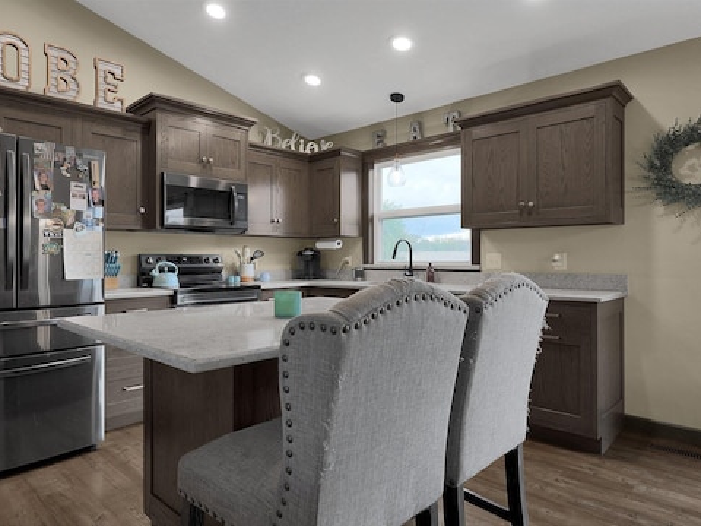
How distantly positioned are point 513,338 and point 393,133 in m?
3.33

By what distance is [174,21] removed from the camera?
346cm

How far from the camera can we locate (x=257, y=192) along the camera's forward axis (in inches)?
167

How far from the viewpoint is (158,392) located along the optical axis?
1681 millimetres

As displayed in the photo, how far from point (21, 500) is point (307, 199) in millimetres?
3287

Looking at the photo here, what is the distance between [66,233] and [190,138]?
141 cm

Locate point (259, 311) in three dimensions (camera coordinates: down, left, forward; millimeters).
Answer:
(189, 356, 1832)

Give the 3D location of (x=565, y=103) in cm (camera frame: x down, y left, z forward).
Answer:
(-99, -133, 304)

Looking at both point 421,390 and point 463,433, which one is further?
point 463,433

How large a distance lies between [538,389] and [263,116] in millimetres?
3450

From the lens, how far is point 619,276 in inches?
125

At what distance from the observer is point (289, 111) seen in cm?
460

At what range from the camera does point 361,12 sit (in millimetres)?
3075

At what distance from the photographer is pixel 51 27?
3.28 metres

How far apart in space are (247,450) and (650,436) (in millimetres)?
2905

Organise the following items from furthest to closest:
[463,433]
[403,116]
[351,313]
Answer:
1. [403,116]
2. [463,433]
3. [351,313]

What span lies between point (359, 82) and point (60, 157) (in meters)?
2.34

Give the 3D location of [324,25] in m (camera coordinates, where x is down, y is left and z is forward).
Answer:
(-1.62, 0.18, 3.26)

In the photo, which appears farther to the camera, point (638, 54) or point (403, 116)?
point (403, 116)

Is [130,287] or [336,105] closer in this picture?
[130,287]

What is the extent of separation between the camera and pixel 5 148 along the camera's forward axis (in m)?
2.27

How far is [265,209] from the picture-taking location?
429 cm

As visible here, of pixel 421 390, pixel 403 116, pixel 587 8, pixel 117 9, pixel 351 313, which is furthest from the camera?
pixel 403 116
